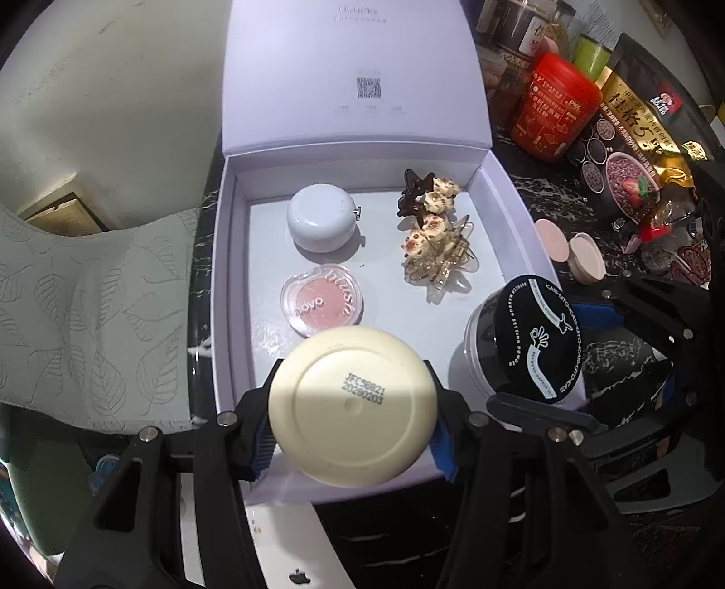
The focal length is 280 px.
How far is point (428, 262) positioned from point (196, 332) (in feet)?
0.58

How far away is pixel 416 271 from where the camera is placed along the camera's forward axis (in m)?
0.19

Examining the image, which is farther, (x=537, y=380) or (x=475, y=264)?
(x=475, y=264)

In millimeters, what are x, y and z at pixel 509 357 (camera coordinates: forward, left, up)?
(112, -72, -31)

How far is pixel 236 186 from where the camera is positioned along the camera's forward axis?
0.578 ft

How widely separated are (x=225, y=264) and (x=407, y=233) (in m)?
0.14

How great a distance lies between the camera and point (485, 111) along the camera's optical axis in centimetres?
18.4

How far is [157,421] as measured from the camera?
0.38 m

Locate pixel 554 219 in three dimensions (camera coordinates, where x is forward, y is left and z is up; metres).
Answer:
(0.265, -0.242, 0.087)

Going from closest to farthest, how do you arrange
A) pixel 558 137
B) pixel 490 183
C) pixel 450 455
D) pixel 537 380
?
pixel 450 455
pixel 537 380
pixel 490 183
pixel 558 137

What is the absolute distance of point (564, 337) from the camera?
0.12m

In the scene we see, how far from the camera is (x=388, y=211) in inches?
9.00

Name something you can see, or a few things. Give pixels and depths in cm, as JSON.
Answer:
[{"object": "open lilac box", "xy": [236, 291], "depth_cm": 16.9}, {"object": "white round case", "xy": [322, 222], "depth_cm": 17.6}, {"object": "pink blush compact", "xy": [322, 299], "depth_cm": 18.9}, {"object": "hair clips", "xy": [435, 234], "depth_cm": 17.8}, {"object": "cream jar", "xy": [353, 407], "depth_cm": 7.6}]

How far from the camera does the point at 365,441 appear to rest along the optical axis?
7.2cm

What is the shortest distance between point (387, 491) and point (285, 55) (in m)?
0.32

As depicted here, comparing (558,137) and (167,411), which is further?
(167,411)

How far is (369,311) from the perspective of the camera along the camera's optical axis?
198mm

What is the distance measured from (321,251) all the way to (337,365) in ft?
0.39
